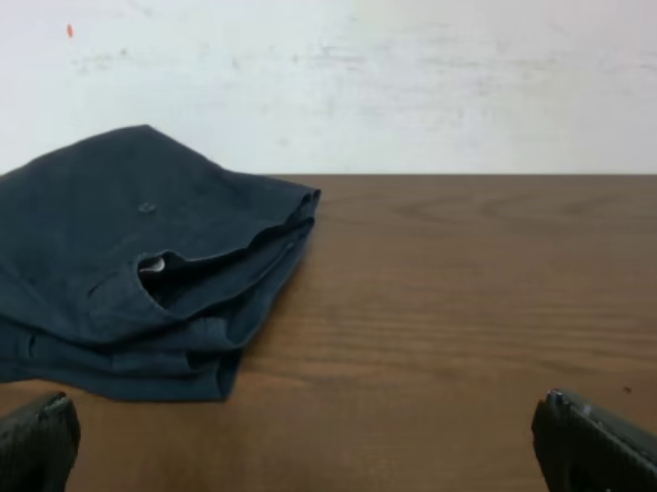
camera depth of point 141,461 = 265 millimetres
distance between point 533,169 and point 297,81 = 329 millimetres
Distance (point 494,331, point 380,262) = 119 millimetres
depth to point 255,30 = 516 millimetres
